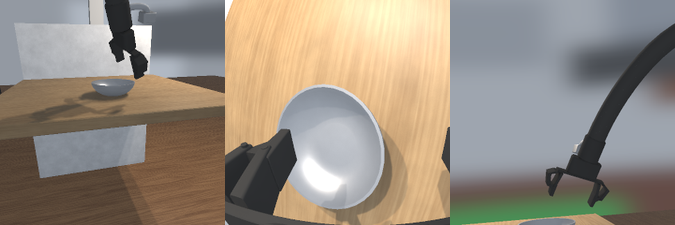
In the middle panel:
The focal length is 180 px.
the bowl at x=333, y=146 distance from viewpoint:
22.5 cm.
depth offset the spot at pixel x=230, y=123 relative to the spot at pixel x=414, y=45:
18.4 cm.
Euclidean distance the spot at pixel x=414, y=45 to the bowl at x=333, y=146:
15.6 cm.
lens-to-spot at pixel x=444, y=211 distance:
16.1 cm.
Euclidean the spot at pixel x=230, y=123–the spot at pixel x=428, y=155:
39.0 cm.
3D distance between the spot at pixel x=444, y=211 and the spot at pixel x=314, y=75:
24.1 cm.
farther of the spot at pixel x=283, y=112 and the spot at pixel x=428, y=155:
The spot at pixel x=283, y=112.
